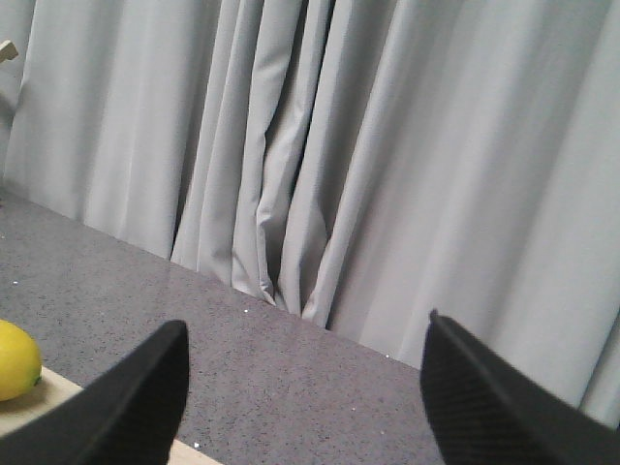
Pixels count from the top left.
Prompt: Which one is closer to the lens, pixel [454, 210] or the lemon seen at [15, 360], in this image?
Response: lemon seen at [15, 360]

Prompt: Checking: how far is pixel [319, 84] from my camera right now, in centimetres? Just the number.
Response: 64.1

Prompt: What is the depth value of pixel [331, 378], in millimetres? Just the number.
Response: 600

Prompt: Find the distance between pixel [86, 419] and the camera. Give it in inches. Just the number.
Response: 2.8

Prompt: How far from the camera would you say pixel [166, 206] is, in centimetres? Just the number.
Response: 78.3

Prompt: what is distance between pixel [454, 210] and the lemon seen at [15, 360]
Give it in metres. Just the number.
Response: 0.500

